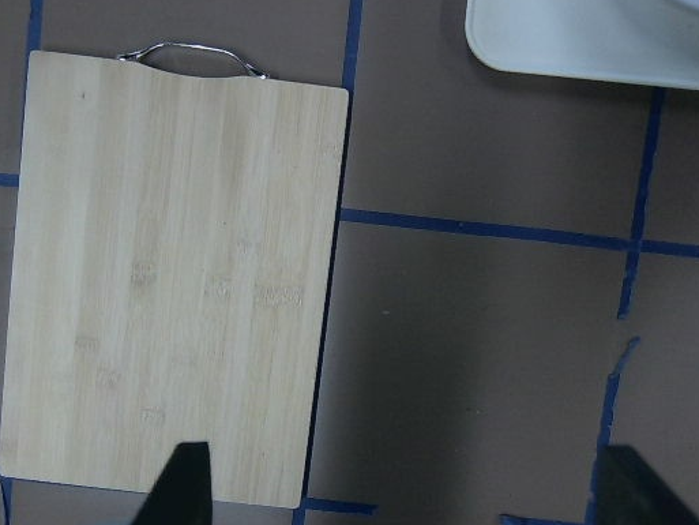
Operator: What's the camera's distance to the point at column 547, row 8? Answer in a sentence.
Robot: The point at column 547, row 8 appears at a camera distance of 47.9 cm.
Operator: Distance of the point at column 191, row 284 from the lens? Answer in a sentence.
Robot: The camera depth at the point at column 191, row 284 is 49.3 cm.
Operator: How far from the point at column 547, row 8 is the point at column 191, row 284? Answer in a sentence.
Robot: The point at column 547, row 8 lies at a distance from the point at column 191, row 284 of about 34.4 cm.
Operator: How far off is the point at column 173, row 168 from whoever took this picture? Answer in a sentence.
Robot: The z-distance from the camera to the point at column 173, row 168 is 48.4 cm.
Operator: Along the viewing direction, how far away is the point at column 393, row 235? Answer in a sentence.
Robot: The point at column 393, row 235 has a depth from the camera of 49.8 cm.
